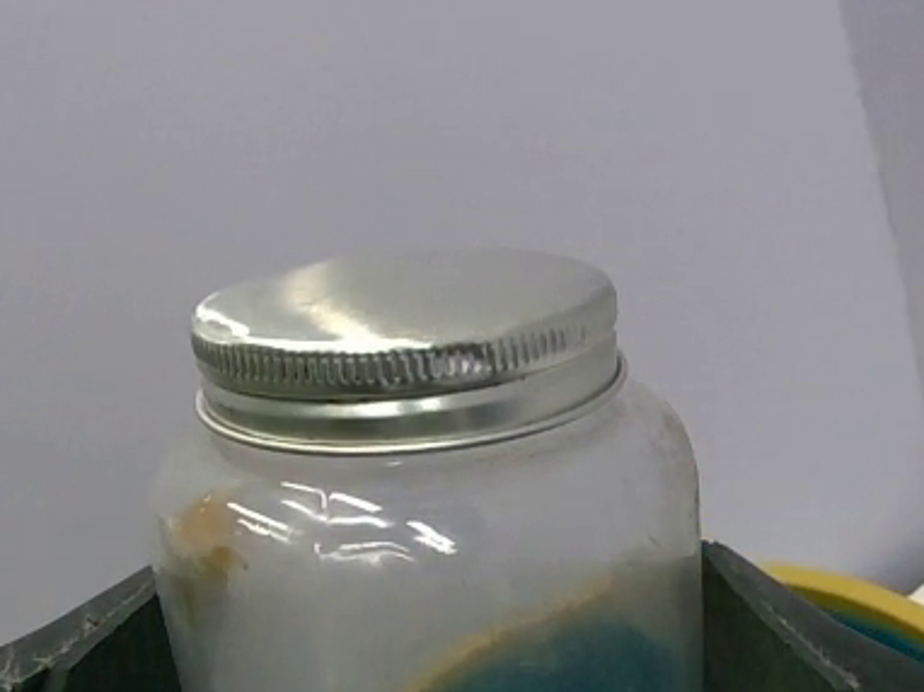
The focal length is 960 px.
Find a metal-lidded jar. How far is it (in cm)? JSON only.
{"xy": [429, 550], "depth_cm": 10.0}
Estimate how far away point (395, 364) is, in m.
0.097
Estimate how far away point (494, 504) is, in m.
0.102
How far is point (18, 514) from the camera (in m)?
0.409
